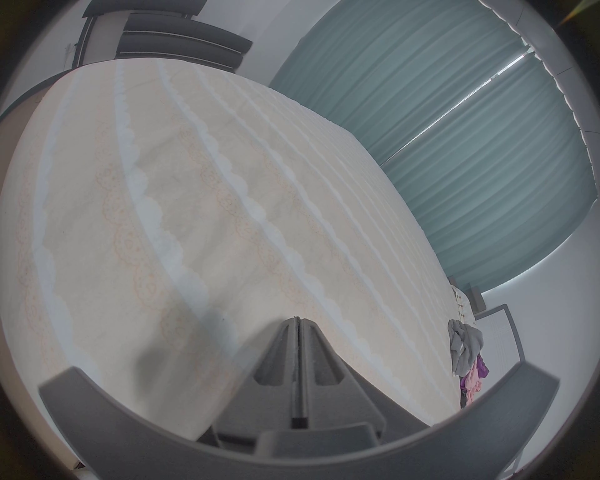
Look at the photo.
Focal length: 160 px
What's the depth to the spot at pixel column 322, row 312 in centimetres?
=> 13.0 centimetres
Compare the depth of the spot at pixel column 380, row 263 and the spot at pixel column 428, row 320. Which is farther?
=> The spot at pixel column 428, row 320
I'd like the distance from the camera to the spot at pixel column 443, row 256. Measure in centimetres.
=> 128.4 centimetres
Of the two, the spot at pixel column 302, row 146 and the spot at pixel column 163, row 258, which one is farther back?
=> The spot at pixel column 302, row 146
Tell me the distance from the viewpoint to the spot at pixel column 286, row 303. Measure in centimetres.
=> 11.4 centimetres
What's the length of the vector from the spot at pixel column 322, row 312 to the spot at pixel column 286, row 303 in centimetres?
=> 3.7 centimetres
